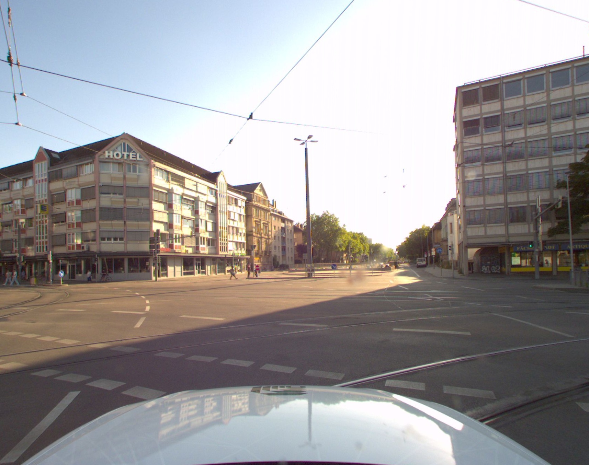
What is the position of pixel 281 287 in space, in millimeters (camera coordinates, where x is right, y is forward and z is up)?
(-949, 21580, -3604)

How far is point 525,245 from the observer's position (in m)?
32.3

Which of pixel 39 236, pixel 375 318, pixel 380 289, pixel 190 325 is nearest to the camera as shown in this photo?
pixel 190 325

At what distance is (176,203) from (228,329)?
150 feet

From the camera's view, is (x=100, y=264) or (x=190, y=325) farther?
(x=100, y=264)

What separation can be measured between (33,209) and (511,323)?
58.9 metres

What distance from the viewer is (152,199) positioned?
4572cm

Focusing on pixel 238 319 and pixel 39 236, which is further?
pixel 39 236

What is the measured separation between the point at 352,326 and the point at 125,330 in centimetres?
537

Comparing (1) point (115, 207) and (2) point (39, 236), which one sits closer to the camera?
(1) point (115, 207)

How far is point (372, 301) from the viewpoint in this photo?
498 inches

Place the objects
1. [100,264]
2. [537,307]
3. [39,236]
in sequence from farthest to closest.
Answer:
1. [39,236]
2. [100,264]
3. [537,307]

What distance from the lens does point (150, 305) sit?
1230 centimetres

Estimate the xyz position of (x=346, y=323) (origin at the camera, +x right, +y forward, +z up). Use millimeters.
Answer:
(1248, 8276, -2251)

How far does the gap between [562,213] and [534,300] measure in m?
23.3

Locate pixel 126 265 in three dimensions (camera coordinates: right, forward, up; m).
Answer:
(-22.86, 43.28, -4.38)

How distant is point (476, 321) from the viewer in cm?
826

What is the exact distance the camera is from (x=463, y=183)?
119 feet

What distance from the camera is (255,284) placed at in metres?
25.6

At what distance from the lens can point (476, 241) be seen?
116 feet

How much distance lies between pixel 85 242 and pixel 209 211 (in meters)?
22.8

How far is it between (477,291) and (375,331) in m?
11.9

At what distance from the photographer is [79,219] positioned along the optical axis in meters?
46.8
